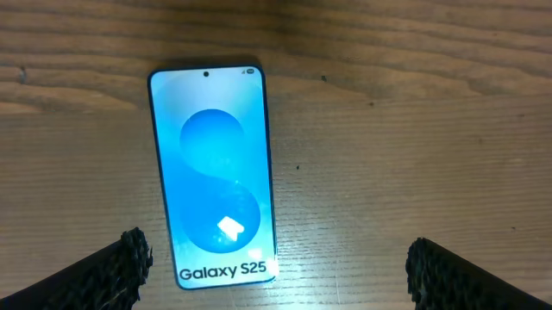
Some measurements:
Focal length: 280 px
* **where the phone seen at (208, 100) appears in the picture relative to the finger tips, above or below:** above
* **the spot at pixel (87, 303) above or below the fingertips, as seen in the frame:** below
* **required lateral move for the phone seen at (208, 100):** left
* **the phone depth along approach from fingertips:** 0.112 m
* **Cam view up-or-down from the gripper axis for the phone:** up
